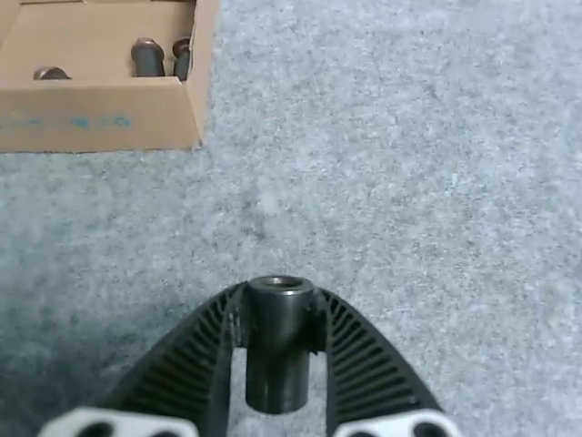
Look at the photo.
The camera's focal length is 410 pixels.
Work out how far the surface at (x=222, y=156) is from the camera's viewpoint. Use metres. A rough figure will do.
0.25 m.
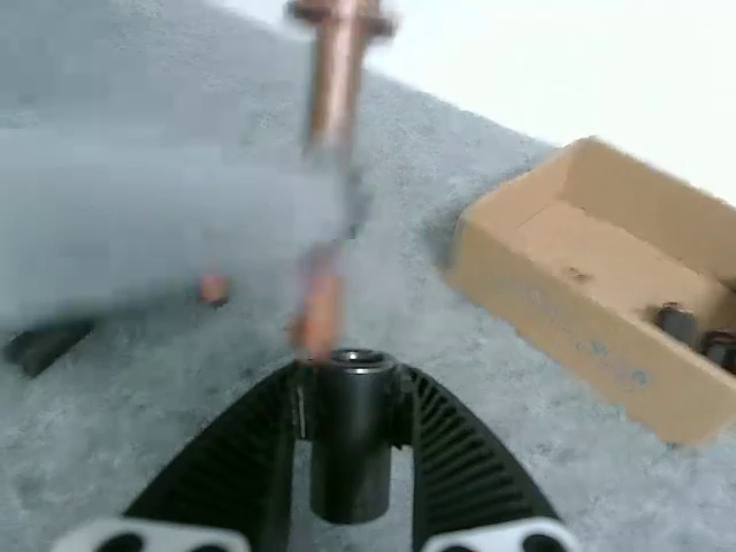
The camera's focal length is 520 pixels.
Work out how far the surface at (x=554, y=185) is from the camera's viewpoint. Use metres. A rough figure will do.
0.37 m.
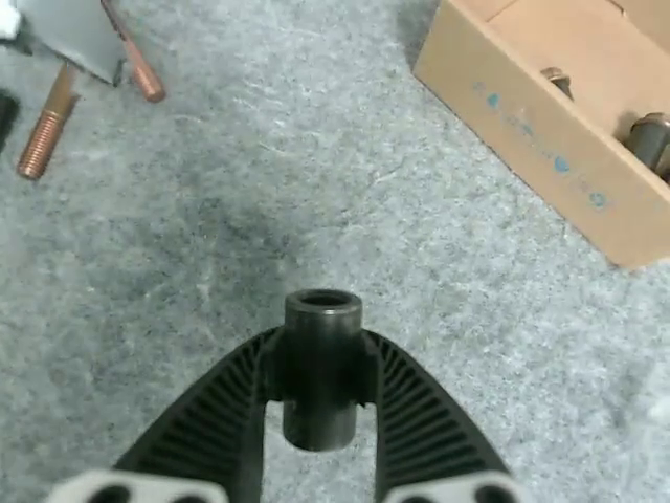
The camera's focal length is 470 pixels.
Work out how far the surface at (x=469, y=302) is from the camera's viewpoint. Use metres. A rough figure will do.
0.22 m.
